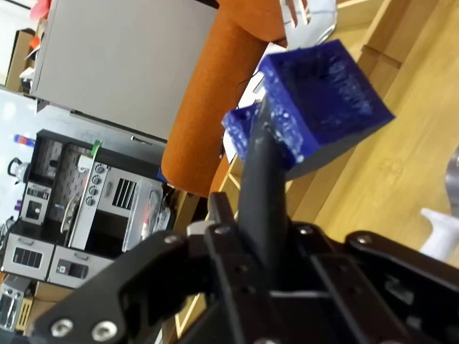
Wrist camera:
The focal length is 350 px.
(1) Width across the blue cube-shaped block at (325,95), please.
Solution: ~4 centimetres
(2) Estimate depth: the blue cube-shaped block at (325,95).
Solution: ~14 centimetres
